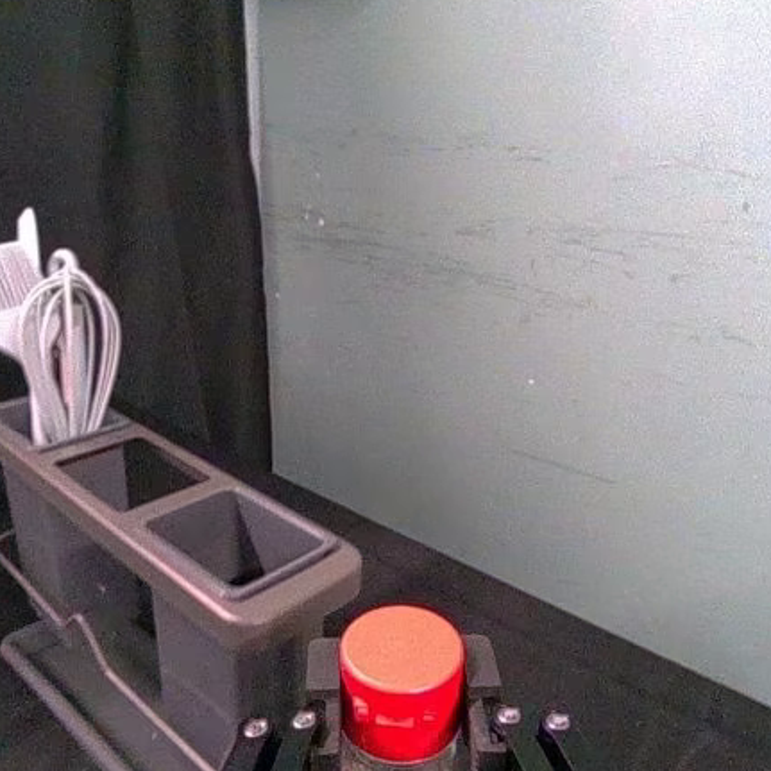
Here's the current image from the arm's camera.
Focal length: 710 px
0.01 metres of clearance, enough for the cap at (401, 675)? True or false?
False
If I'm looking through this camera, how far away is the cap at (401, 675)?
About 137 millimetres from the camera.
